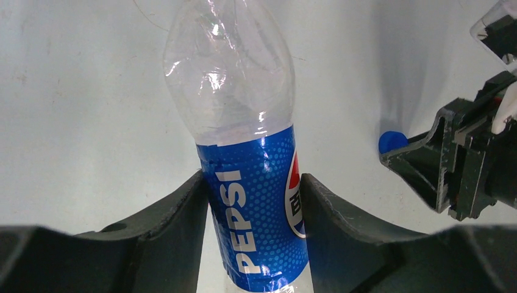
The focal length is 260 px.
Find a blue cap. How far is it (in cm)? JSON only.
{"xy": [394, 140], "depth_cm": 28.1}
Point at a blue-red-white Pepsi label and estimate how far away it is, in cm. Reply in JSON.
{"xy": [250, 169], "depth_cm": 11.5}
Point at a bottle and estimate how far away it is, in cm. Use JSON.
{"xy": [228, 70], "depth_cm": 18.0}
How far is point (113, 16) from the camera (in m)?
0.21
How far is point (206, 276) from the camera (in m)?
0.25
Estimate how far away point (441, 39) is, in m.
0.30
